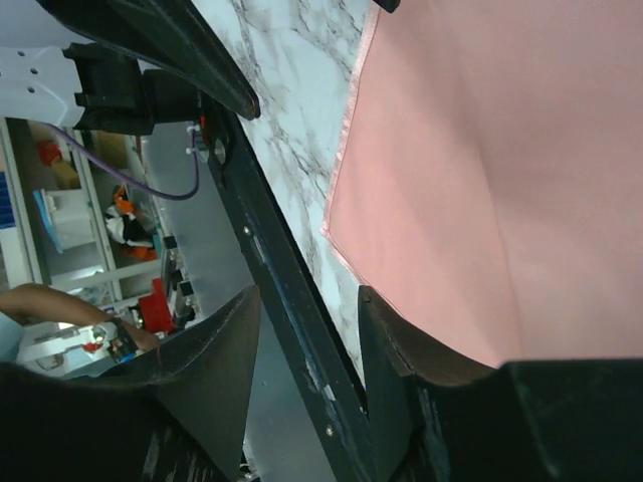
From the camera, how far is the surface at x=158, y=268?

2.065 m or so.

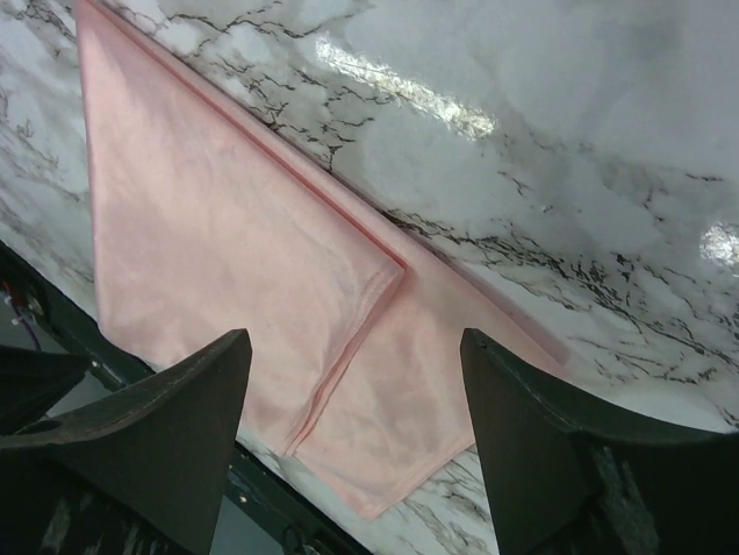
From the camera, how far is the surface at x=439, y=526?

0.292 m or so.

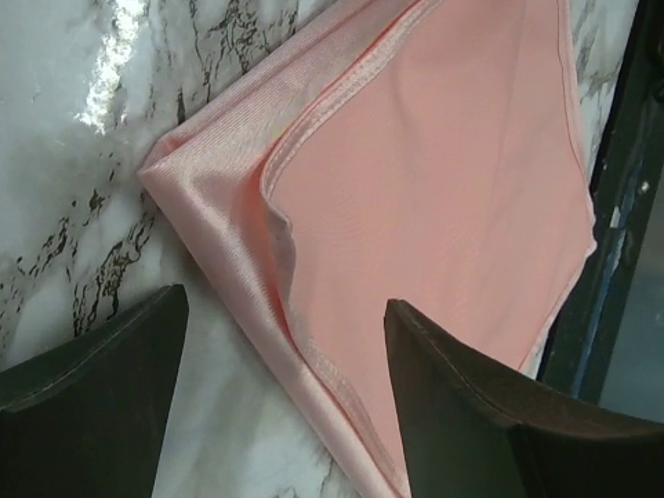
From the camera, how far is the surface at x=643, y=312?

0.521 m or so.

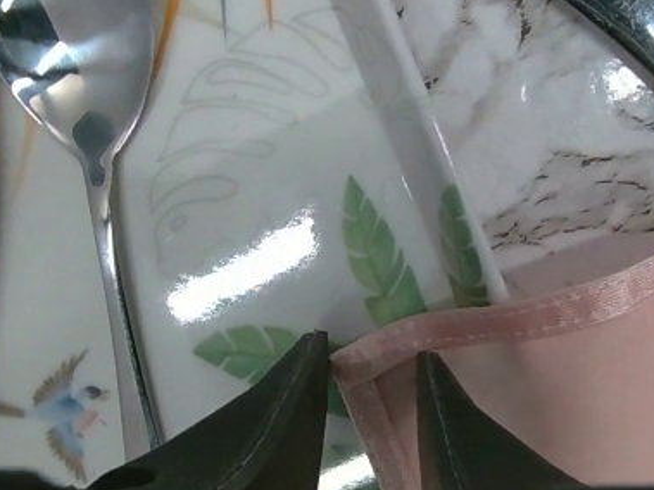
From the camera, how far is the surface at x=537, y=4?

0.137 m or so.

